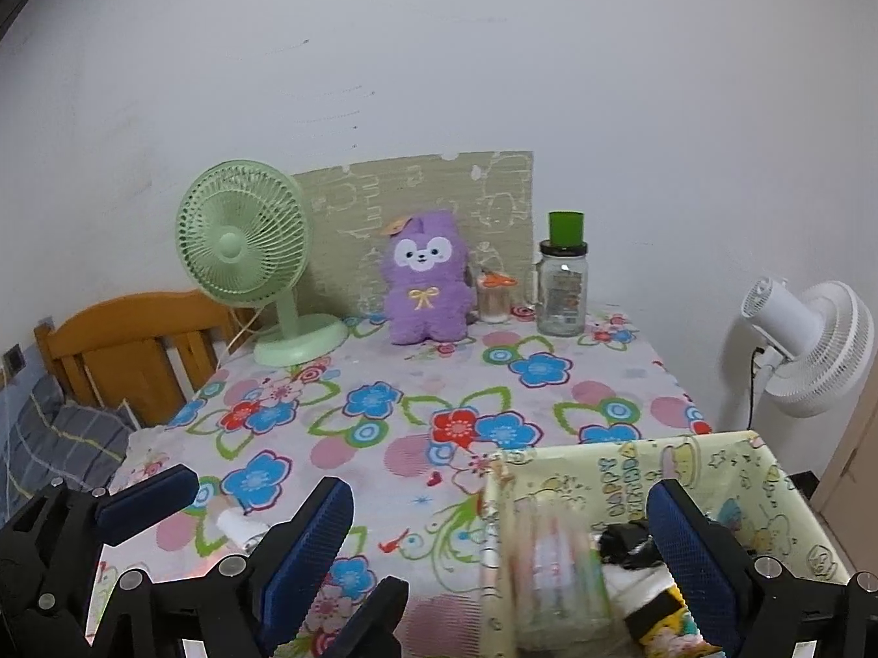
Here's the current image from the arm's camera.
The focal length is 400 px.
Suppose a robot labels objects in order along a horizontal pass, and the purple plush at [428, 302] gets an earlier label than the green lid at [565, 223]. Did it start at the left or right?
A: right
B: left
B: left
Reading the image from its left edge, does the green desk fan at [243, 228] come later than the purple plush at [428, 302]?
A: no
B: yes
A: no
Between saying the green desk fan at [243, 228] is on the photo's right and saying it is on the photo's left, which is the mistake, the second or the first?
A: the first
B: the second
A: the first
